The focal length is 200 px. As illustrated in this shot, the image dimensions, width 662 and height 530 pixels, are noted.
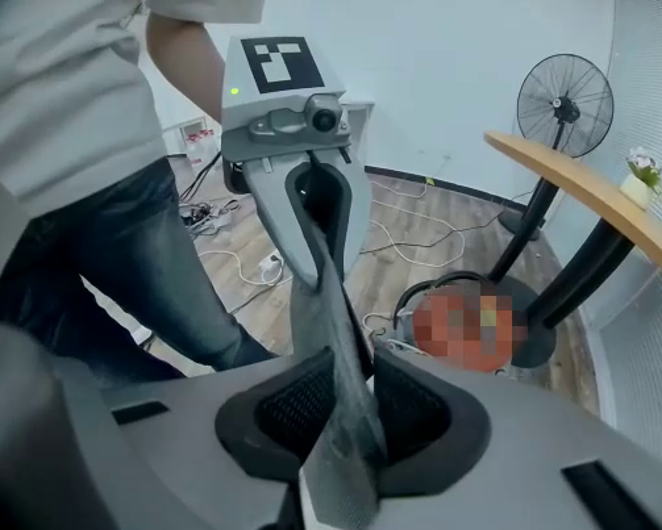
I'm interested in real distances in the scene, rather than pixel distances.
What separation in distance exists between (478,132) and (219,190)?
8.161ft

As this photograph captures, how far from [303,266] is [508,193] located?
7.338 feet

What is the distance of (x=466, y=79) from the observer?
0.976 m

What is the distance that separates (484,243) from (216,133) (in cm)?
333.6

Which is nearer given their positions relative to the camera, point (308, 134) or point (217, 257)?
point (308, 134)

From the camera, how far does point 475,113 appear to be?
1.121 meters

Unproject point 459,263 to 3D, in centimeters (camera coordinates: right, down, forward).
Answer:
(76.7, 0.1, 103.7)

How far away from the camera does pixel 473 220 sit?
1.333 meters

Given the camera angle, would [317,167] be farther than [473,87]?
No

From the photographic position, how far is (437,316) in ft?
1.216

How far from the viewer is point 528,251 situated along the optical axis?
105.1 cm

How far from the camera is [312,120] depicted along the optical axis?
114 mm

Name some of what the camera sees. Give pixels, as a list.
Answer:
- round wooden table (588, 203)
- bag (353, 424)
- fan (566, 111)

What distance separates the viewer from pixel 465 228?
4.171ft

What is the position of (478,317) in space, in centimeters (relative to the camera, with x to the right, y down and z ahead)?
(32.1, 12.2, 36.2)

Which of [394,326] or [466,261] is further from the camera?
[466,261]

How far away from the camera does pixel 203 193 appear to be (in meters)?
1.776

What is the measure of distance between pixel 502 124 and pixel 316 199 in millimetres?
1980
